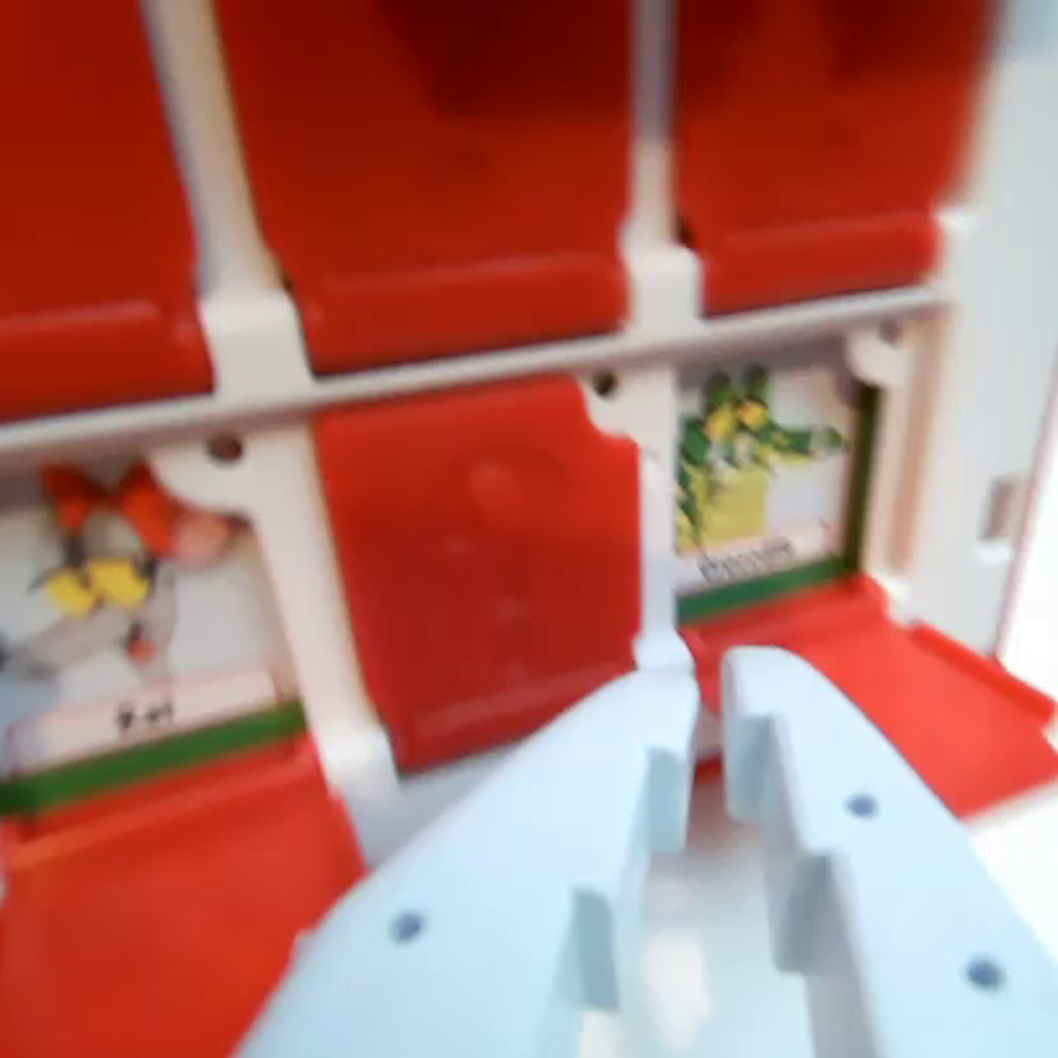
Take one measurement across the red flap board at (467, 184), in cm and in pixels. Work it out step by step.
Real size ≈ 2.6 cm
Edge pixels: (254, 184), (625, 184)
Apparent size = 625 - 254 = 371 px
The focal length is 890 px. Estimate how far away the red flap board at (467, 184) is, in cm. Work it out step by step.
Distance = focal length · real size / apparent size = 890 · 2.6 / 371 = 6.2 cm
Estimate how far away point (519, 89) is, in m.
0.061
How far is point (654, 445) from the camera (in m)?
0.083
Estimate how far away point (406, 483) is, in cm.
7.2
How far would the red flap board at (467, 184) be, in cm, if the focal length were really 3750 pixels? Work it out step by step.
Distance = focal length · real size / apparent size = 3750 · 2.6 / 371 = 26.3 cm
